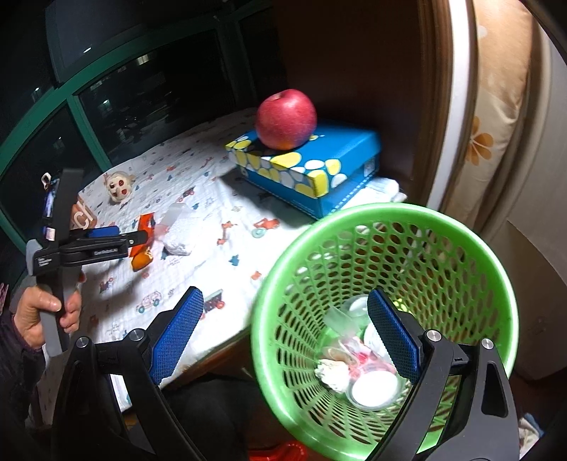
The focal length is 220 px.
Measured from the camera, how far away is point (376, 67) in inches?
8.76

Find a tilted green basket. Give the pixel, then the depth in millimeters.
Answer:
[354,283], 328 millimeters

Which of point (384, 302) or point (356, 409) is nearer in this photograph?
point (384, 302)

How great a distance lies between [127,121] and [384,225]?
85.1 cm

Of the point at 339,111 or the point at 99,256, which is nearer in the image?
the point at 99,256

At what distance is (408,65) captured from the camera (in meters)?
0.18

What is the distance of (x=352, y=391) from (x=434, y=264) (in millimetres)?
223

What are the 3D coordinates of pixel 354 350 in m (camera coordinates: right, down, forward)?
(0.119, 0.208, 0.321)

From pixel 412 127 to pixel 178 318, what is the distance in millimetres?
328

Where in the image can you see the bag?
[144,245]

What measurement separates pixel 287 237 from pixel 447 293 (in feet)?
0.80

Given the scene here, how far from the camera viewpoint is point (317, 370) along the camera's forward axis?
11.27 inches

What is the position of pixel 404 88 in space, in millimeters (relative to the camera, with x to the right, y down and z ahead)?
(157, -186, 212)

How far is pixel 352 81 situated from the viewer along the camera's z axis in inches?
10.70

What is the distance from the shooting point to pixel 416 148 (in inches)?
10.15

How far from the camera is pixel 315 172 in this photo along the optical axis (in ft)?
0.80

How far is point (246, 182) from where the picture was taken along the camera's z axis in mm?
423

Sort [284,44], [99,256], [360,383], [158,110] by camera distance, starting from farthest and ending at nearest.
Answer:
1. [158,110]
2. [284,44]
3. [360,383]
4. [99,256]

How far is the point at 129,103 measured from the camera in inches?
20.82
